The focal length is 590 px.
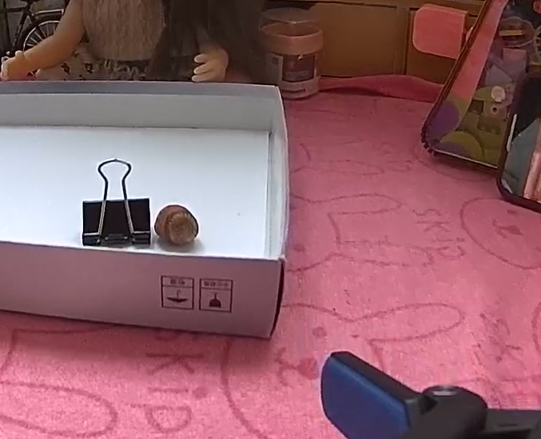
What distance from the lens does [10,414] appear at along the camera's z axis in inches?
7.17

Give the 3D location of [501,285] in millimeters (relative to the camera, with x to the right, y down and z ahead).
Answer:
(114, 32, 275)

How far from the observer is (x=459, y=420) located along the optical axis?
0.278 ft

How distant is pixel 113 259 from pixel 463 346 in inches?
5.70

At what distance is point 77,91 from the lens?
0.417 m

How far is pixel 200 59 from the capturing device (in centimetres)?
41.9

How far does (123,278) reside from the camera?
0.717ft

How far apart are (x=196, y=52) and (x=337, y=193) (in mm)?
184

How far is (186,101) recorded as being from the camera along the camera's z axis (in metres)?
0.420

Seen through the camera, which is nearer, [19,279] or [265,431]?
[265,431]

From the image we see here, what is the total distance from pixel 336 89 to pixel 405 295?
1.062ft

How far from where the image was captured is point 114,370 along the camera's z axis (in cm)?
20.9

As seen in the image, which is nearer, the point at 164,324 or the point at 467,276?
the point at 164,324

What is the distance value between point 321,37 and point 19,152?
279 millimetres

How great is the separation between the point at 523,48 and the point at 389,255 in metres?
0.182

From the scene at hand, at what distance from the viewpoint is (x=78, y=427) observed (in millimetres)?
182

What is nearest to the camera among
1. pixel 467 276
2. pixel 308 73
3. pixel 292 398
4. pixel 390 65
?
pixel 292 398

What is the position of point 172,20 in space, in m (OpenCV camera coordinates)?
(-0.073, -0.156, 0.443)

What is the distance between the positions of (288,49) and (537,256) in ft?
0.923

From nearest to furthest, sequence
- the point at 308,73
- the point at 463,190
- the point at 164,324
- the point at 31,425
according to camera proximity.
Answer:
the point at 31,425
the point at 164,324
the point at 463,190
the point at 308,73

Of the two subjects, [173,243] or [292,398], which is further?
[173,243]

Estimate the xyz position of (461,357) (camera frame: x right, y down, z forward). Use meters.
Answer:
(0.079, 0.054, 0.228)

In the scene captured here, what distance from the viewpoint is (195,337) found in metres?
0.230
